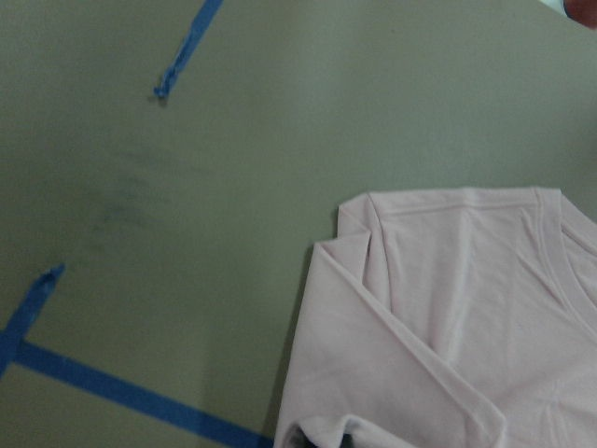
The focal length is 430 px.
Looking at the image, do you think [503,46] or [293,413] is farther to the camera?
[503,46]

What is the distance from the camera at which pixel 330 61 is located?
30.7 centimetres

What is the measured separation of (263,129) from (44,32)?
14.2 cm

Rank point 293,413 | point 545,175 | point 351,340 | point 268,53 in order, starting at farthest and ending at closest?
point 545,175 → point 268,53 → point 351,340 → point 293,413

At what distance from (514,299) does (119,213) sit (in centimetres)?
24.3

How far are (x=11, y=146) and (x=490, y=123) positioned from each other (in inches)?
12.33

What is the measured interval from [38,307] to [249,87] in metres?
0.175

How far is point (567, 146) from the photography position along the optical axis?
1.110ft

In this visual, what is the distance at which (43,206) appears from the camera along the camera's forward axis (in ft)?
0.734

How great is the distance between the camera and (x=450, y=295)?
26.5 centimetres

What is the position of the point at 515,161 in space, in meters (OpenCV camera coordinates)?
(0.159, -0.047, 0.318)

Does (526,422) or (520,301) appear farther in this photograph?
(520,301)

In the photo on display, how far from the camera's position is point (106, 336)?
21.0cm

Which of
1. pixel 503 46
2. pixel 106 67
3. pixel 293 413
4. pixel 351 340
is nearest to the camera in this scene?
pixel 293 413

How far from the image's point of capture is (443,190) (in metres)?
0.293

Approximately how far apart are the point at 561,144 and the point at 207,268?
28.7cm

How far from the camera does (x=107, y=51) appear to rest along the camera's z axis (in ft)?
0.867

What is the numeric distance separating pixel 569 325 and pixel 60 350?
0.976 ft

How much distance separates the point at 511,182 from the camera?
31.1 cm

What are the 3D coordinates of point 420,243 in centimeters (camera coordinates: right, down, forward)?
(7.6, 1.0, 27.3)

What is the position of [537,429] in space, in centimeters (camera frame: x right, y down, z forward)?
(13.7, 11.7, 24.9)

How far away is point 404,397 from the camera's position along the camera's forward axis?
23.5cm

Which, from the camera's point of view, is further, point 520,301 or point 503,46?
point 503,46
